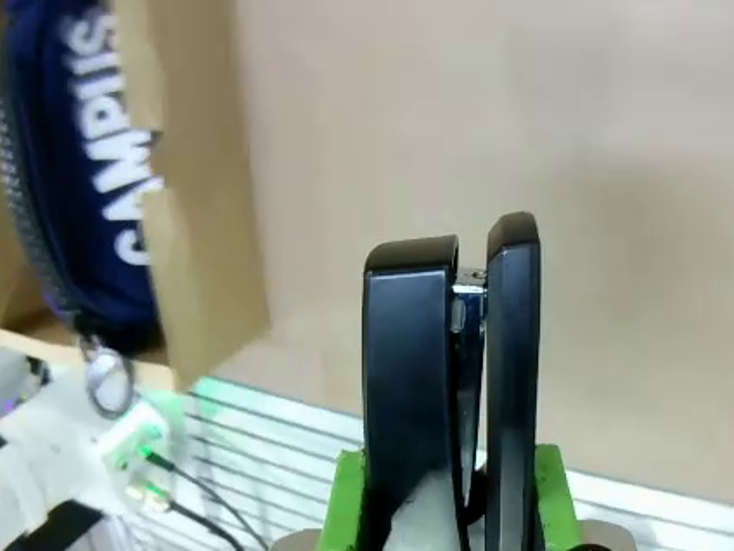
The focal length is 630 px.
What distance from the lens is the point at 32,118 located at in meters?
0.301

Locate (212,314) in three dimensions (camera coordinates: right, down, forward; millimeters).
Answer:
(-83, 20, 331)

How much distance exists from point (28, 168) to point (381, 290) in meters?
0.269

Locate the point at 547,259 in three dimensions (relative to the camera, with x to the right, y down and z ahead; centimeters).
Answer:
(8.5, -0.9, 29.0)

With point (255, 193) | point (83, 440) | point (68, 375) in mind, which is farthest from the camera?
point (68, 375)

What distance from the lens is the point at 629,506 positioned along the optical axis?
465 mm

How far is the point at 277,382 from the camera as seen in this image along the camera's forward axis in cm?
39.7

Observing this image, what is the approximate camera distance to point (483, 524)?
0.413ft

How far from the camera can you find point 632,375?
28.8cm

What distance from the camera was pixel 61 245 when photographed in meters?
0.320

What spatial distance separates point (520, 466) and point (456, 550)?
2.4cm

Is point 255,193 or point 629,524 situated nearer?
point 255,193

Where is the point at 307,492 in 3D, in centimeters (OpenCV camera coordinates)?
(-6.4, 22.3, 62.3)

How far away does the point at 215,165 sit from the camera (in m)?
0.320

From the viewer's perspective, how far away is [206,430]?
2.157ft

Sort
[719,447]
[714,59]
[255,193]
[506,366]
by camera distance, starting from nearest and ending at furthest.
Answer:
[506,366]
[714,59]
[719,447]
[255,193]

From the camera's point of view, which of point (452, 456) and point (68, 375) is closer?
point (452, 456)

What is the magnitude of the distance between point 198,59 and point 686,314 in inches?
10.49

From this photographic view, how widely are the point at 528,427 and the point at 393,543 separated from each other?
0.039 metres

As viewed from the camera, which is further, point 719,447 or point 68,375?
point 68,375

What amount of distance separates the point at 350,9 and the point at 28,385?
2.289 meters

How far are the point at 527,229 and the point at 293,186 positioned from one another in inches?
9.41

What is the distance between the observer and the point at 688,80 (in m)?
0.234
